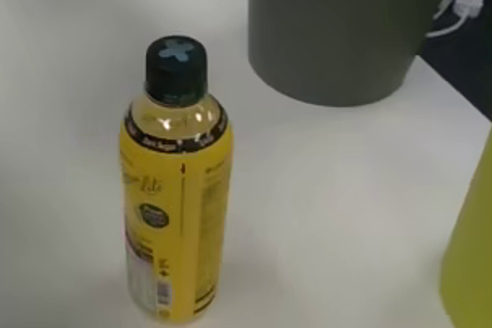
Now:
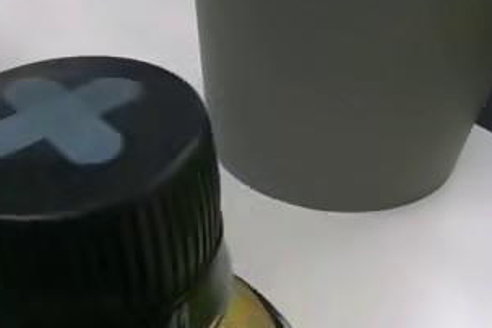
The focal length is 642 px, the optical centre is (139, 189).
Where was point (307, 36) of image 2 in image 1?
[304, 1]
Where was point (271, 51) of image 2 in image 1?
[286, 5]
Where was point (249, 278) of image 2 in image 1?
[254, 134]
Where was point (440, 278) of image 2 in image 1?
[363, 149]
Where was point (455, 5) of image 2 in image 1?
out of view
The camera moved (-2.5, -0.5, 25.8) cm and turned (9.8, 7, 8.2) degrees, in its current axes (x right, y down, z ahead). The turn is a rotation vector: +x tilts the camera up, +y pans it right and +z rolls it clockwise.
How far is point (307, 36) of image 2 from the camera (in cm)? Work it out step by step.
In image 1: (304, 1)
Lens distortion: small
Without the rotation = (304, 1) rotated by (-9.8, -7, -8.2) degrees = (199, 103)
Disparity in x = 199 − 307 = -108 px
Pixels from centre = 199 − 139 = 60 px
Depth = (focal length × move right − pixels from centre × move ahead) / disparity = (642 × (-2.5) − 60 × 25.8) / (-108) = (-1605 − 1548) / (-108) = -3153 / (-108) = 29.2 cm
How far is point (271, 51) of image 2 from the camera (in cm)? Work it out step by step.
In image 1: (286, 5)
Lens distortion: small
Without the rotation = (286, 5) rotated by (-9.8, -7, -8.2) degrees = (183, 109)
Disparity in x = 183 − 271 = -88 px
Pixels from centre = 183 − 139 = 44 px
Depth = (focal length × move right − pixels from centre × move ahead) / disparity = (642 × (-2.5) − 44 × 25.8) / (-88) = (-1605 − 1135.2) / (-88) = -2740.2 / (-88) = 31.1 cm
